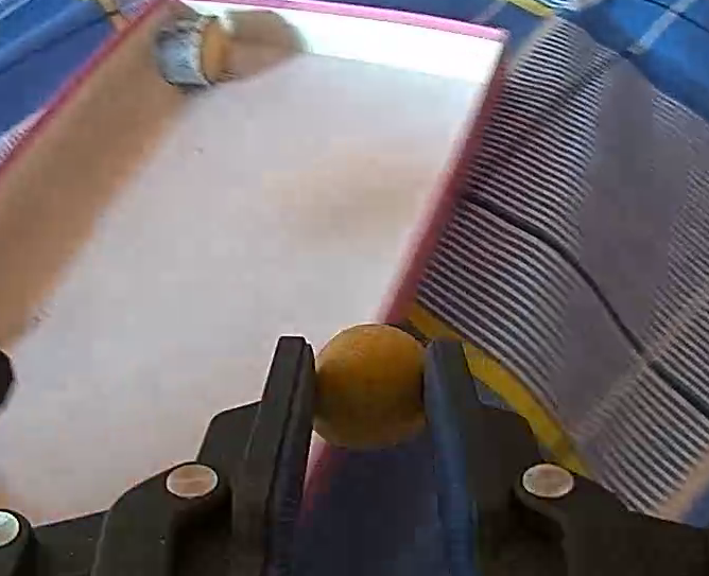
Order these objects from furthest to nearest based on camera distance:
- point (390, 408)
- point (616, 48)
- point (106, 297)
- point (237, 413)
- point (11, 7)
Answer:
point (11, 7), point (616, 48), point (106, 297), point (390, 408), point (237, 413)

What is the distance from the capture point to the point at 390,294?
0.629ft

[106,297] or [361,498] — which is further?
[106,297]

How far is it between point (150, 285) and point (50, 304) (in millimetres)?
46

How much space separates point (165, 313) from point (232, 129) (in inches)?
3.68

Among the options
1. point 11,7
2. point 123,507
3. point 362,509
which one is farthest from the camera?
point 11,7

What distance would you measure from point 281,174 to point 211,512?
0.199m

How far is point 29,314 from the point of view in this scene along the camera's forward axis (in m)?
0.246

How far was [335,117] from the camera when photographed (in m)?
0.275

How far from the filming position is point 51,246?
10.35 inches

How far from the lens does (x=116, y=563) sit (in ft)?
0.224

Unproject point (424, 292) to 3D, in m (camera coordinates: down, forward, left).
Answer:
(0.002, 0.225, -0.024)

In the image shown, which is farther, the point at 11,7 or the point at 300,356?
the point at 11,7

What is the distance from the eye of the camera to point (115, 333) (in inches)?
9.23

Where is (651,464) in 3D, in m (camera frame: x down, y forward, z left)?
(0.058, 0.185, -0.091)

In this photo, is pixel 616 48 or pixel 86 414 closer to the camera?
pixel 86 414

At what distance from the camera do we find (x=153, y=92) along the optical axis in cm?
30.7

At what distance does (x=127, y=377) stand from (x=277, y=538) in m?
0.164

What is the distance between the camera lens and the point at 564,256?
0.210 meters

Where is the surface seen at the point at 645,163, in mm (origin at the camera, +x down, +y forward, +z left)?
(-46, 237, -116)

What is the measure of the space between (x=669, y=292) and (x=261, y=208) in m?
0.158

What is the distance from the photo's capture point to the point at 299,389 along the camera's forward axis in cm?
10.5

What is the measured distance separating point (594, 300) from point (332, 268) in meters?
0.092
